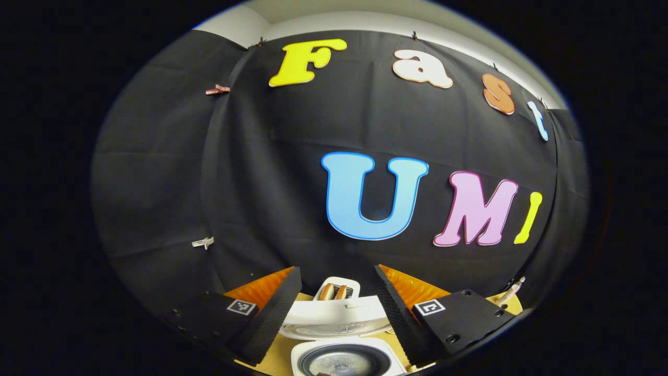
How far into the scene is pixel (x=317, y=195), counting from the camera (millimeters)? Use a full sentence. The range from the camera to pixel (x=317, y=195) is 543 mm.
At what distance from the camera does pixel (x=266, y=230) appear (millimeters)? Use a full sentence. Pixel (x=266, y=230) lies at roughly 568 mm from the camera.
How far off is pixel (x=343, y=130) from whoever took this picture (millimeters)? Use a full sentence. Pixel (x=343, y=130) appears at a camera distance of 499 mm.
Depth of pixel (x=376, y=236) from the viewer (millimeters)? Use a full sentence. The range from the camera to pixel (x=376, y=236) is 512 mm.
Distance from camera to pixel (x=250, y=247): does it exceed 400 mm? yes
